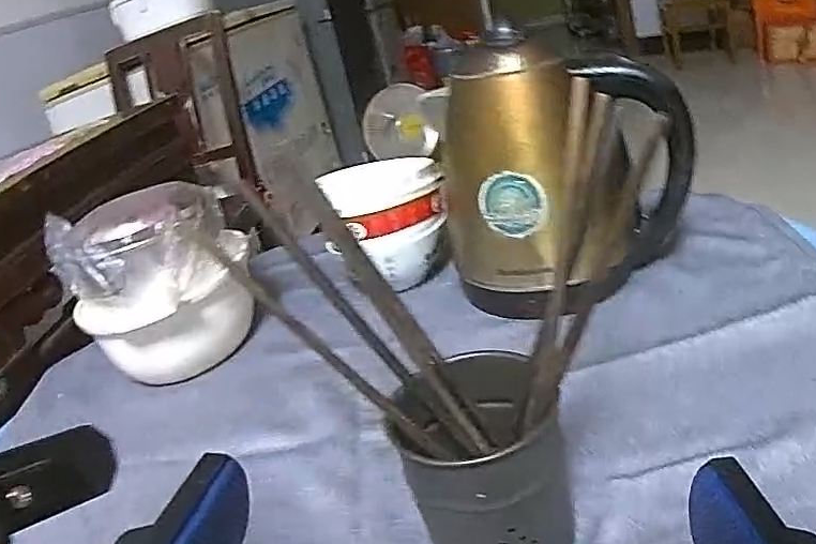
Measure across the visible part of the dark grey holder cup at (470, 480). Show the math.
Real size ≈ 7.1 cm
Edges: (415, 501), (562, 445)
Size in pixels = √((562 - 415)² + (501 - 445)²) = 157 px
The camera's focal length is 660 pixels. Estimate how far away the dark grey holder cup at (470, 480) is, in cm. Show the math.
Depth = focal length · real size / size in pixels = 660 · 7.1 / 157 = 29.8 cm
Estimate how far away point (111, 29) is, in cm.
215.8
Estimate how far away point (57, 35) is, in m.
1.85
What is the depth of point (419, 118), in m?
2.65
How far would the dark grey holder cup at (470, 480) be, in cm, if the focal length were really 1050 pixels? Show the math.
Depth = focal length · real size / size in pixels = 1050 · 7.1 / 157 = 47.5 cm
